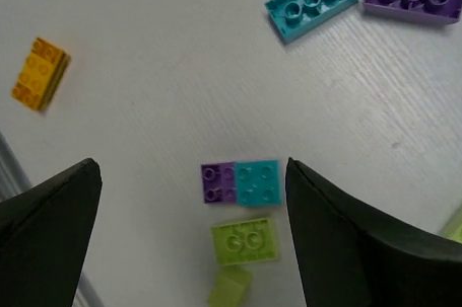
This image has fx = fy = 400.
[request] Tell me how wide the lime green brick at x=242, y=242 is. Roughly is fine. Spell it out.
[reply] Thirty millimetres.
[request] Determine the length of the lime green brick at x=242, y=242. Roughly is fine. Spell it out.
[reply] Forty-eight millimetres.
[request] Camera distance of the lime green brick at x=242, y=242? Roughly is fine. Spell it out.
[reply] Three hundred six millimetres.
